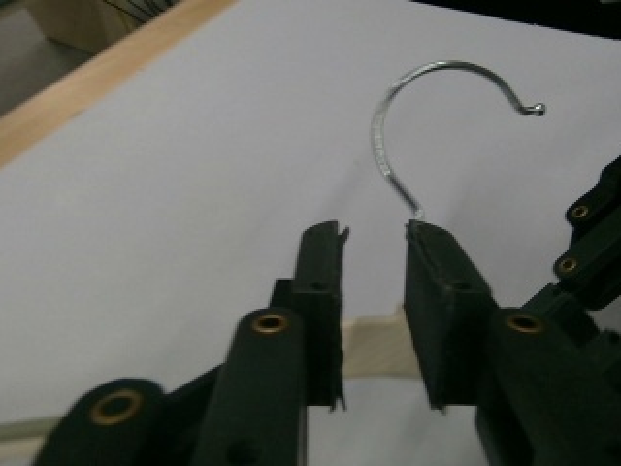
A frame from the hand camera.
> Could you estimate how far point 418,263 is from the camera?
Maybe 9.5 cm.
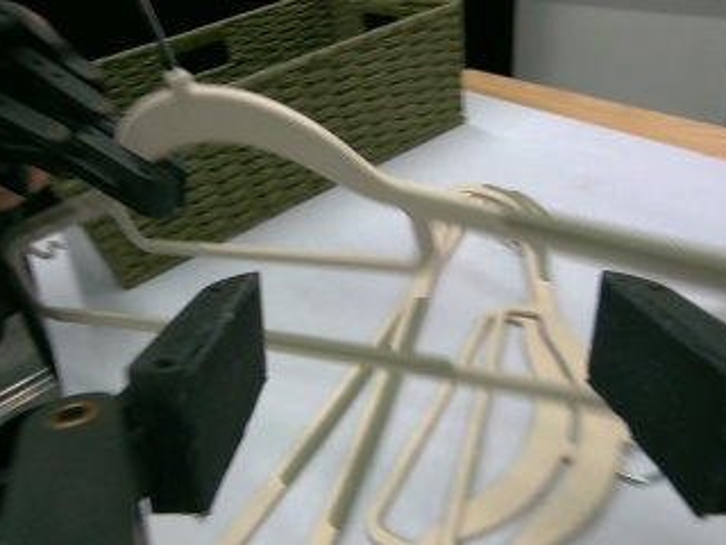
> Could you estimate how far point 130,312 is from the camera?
Maybe 38.0 cm.
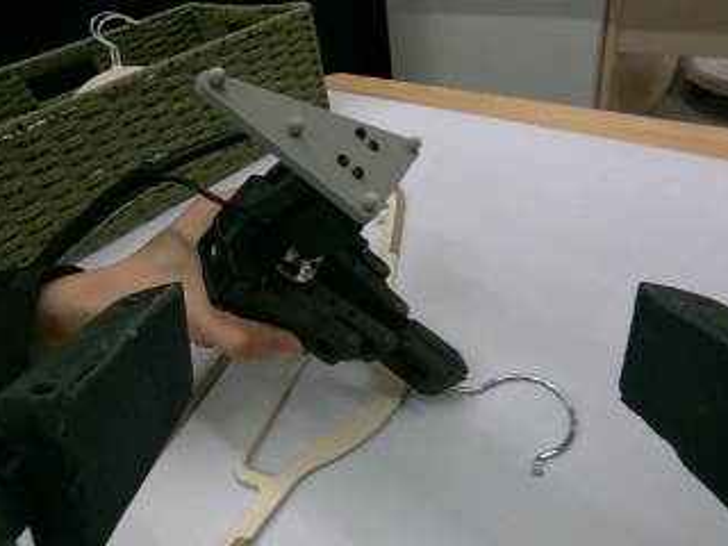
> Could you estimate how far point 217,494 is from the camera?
Maybe 23.1 cm.
